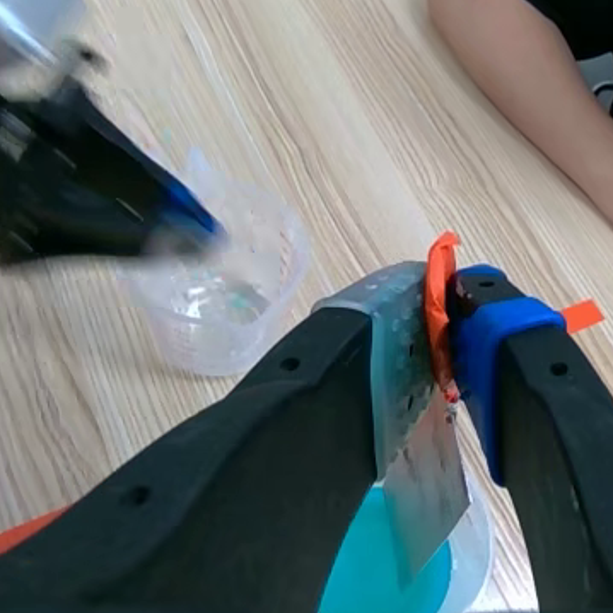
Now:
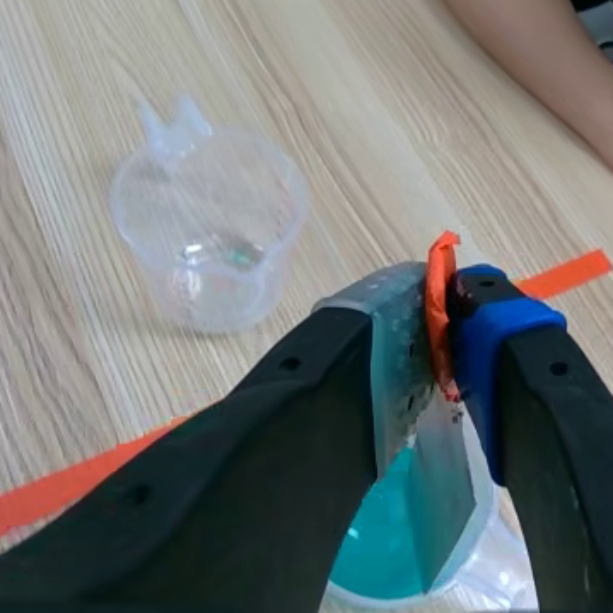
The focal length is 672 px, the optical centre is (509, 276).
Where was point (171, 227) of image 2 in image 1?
[175, 269]
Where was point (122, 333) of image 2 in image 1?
[123, 374]
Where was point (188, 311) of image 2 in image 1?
[189, 354]
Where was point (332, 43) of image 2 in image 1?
[338, 87]
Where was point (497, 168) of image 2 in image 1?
[494, 215]
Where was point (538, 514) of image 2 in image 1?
on the gripper
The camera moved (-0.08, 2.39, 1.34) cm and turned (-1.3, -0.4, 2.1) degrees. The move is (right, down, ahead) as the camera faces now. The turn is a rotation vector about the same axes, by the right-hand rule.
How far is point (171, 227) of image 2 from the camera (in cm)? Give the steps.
Match in image 1: (175, 269)
Lens distortion: small
With the camera's turn undone = (175, 269) rotated by (1.3, 0.4, -2.1) degrees = (180, 266)
Disparity in y = 266 - 227 = 39 px
Pixels from centre = 266 - 276 = -10 px
Depth = (focal length × move down - pixels from centre × move ahead) / disparity = (672 × 2.39 - (-10) × 1.34) / 39 = (1606.08 - (-13.4)) / 39 = 1619.48 / 39 = 41.5 cm
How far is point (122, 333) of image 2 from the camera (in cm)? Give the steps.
Match in image 1: (123, 374)
Lens distortion: too large to triangulate
Estimated depth ≈ 37.7 cm
